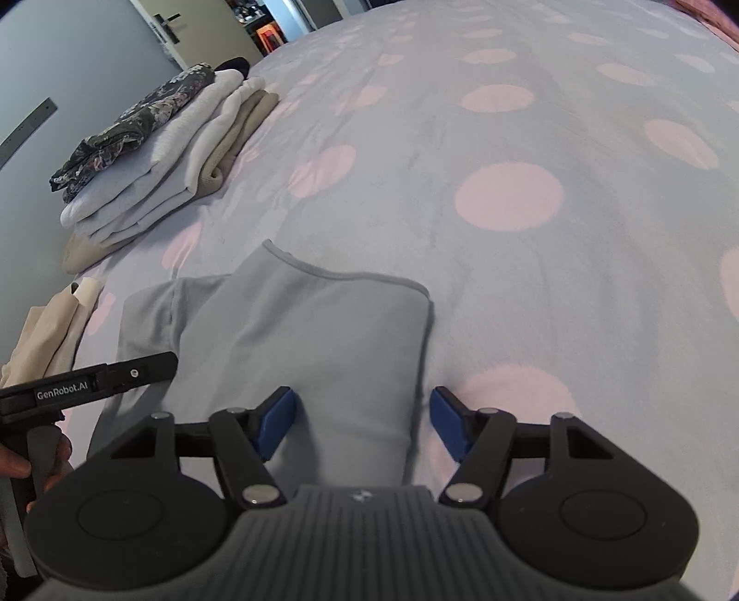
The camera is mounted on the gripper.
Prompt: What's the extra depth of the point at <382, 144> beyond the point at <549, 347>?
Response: It's 153 mm deeper.

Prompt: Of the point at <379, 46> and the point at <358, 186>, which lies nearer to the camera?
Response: It's the point at <358, 186>.

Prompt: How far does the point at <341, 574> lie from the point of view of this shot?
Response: I'd estimate 38 mm.

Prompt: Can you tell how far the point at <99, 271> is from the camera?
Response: About 506 mm.

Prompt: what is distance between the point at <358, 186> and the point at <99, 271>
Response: It's about 543 mm.

